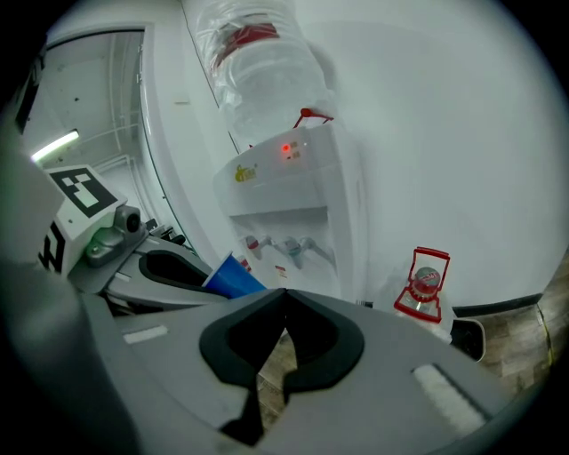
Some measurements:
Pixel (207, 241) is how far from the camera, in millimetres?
about 684 millimetres

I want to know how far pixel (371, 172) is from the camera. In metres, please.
about 0.326 metres

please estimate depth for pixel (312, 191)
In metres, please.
about 0.164 metres

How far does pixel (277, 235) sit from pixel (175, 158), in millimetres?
about 699 millimetres

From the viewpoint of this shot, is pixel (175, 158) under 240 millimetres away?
no

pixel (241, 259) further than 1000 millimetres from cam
no

